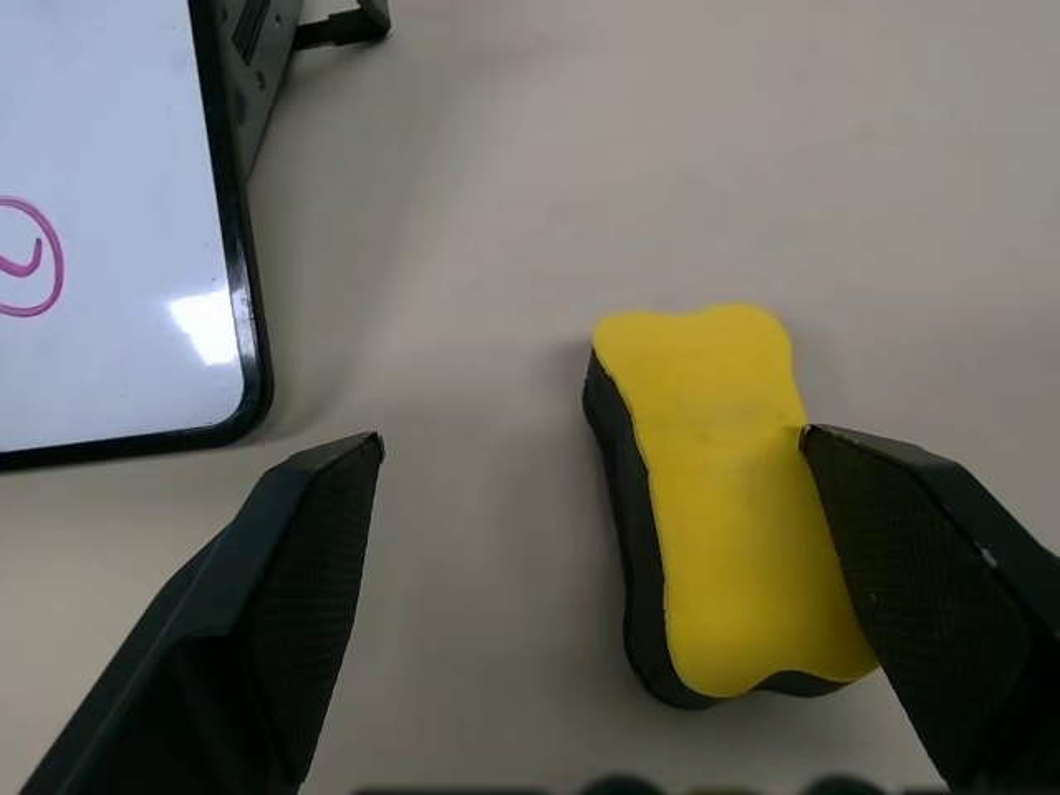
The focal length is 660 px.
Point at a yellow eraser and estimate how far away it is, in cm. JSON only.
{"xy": [737, 603], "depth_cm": 9.1}
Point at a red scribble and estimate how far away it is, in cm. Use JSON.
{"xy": [30, 310], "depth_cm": 13.8}
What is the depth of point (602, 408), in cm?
12.0
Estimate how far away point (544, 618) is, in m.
0.111
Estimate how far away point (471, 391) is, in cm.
13.4
